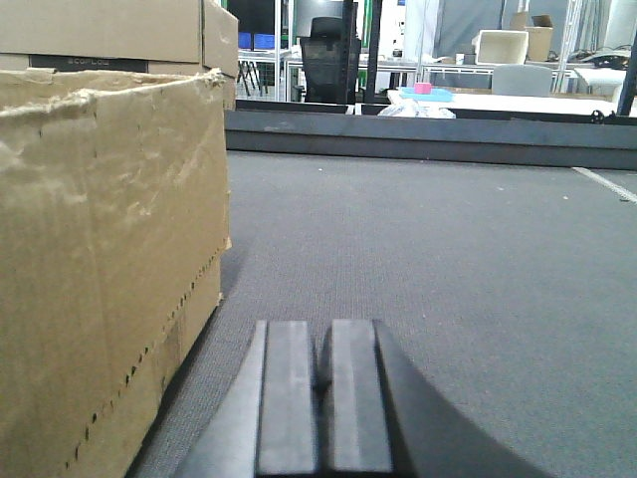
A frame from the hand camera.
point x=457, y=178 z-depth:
37.8 inches
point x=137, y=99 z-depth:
8.8 inches
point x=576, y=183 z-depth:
37.8 inches
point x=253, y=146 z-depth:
50.7 inches
